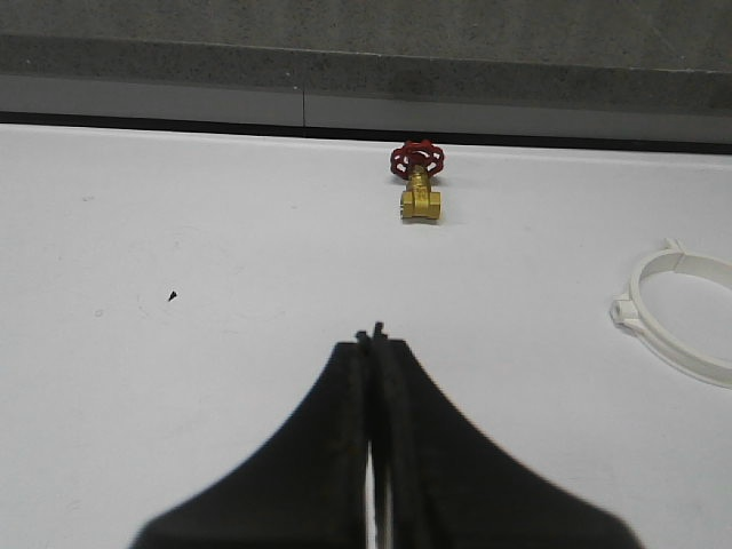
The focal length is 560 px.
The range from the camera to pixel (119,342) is 40cm.
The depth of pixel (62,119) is 59cm.
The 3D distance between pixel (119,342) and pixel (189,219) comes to 14cm.
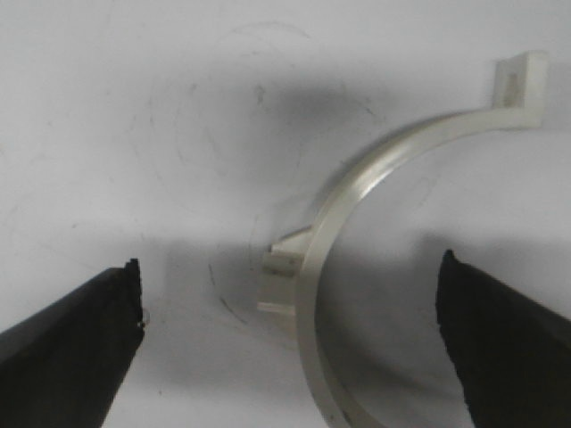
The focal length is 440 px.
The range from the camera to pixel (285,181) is 14cm.
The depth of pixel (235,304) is 15cm.
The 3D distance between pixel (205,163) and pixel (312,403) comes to 9cm.
